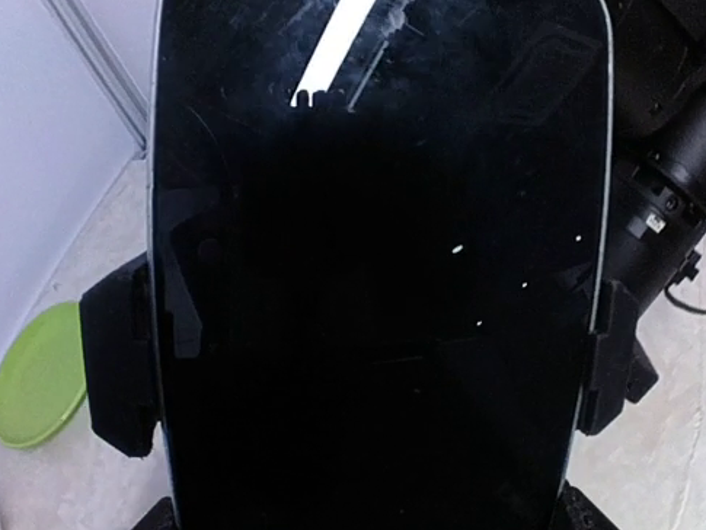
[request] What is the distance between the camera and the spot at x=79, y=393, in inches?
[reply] approximately 14.8 inches
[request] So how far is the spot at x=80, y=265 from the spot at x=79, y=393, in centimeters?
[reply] approximately 18.4 centimeters
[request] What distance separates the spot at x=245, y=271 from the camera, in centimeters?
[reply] approximately 6.9 centimeters
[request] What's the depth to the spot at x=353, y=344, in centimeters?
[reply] approximately 7.2 centimeters
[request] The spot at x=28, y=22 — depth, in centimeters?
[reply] approximately 47.9 centimeters
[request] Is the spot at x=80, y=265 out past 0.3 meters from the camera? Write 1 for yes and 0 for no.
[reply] 1
